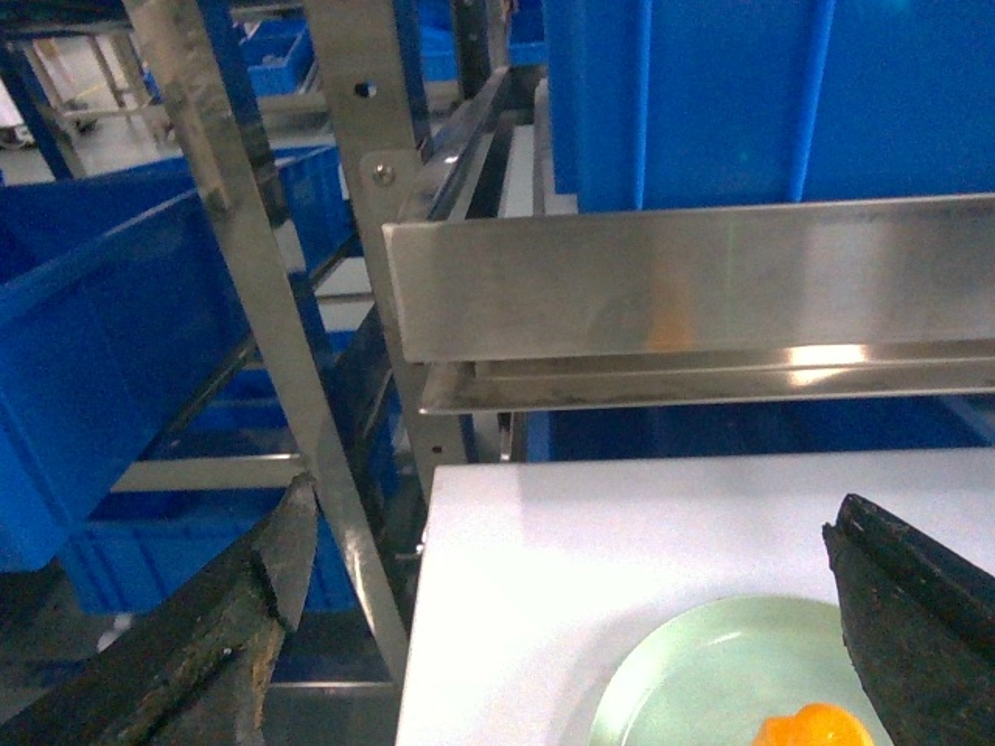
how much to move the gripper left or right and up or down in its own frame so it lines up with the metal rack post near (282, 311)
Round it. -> 16 centimetres left; 10 centimetres down.
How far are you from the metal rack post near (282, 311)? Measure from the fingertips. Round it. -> Approximately 37 centimetres.
